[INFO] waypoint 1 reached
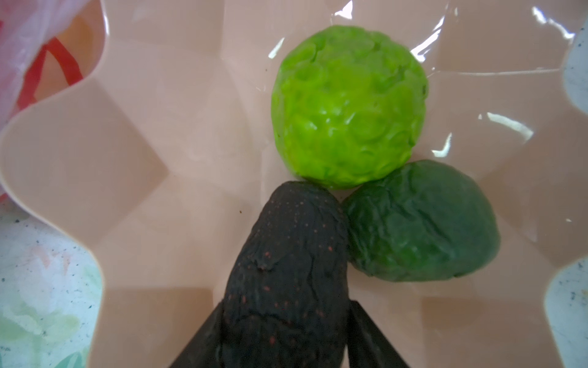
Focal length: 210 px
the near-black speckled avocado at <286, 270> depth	7.3 cm
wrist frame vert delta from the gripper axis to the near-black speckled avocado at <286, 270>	Up: 3.2 cm
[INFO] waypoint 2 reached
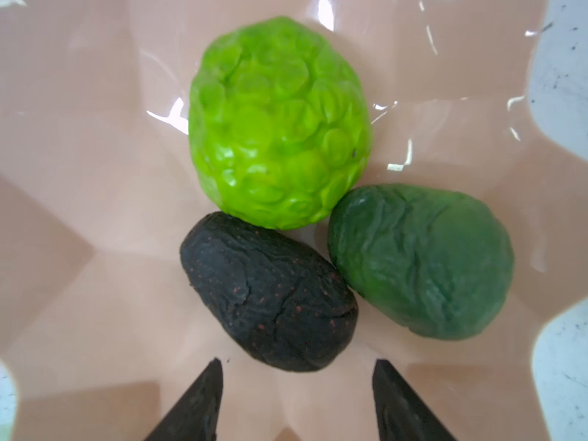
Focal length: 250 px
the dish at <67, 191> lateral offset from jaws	Left: 9.9 cm
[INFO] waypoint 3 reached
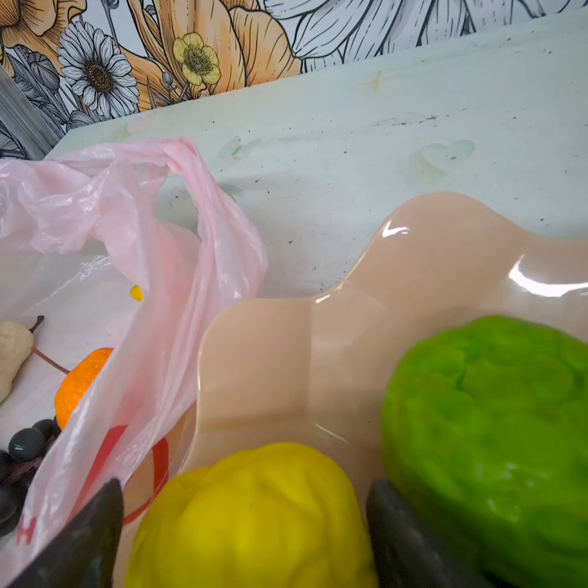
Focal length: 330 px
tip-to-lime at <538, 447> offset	Right: 6.6 cm, up: 3.0 cm, back: 1.0 cm
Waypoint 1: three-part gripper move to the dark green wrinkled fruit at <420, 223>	Right: 5.4 cm, up: 4.1 cm, forward: 0.7 cm
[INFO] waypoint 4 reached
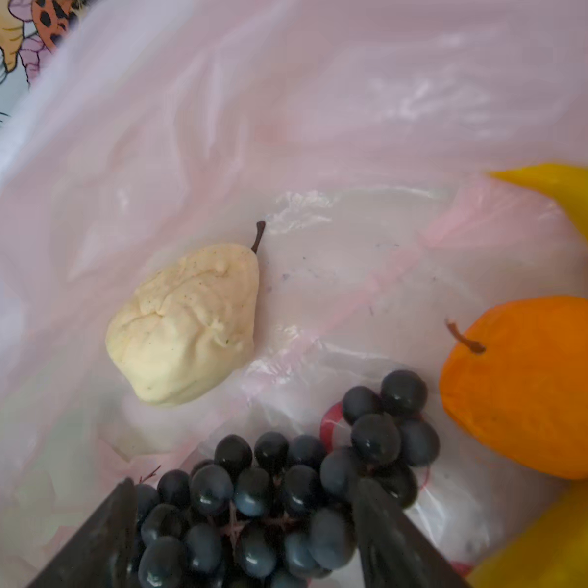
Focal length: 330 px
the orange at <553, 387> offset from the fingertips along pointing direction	1.5 cm
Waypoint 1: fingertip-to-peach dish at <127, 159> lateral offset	Left: 7.7 cm
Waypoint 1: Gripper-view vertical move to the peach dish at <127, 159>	Up
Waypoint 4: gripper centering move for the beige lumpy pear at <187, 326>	Left: 2.4 cm, up: 1.6 cm
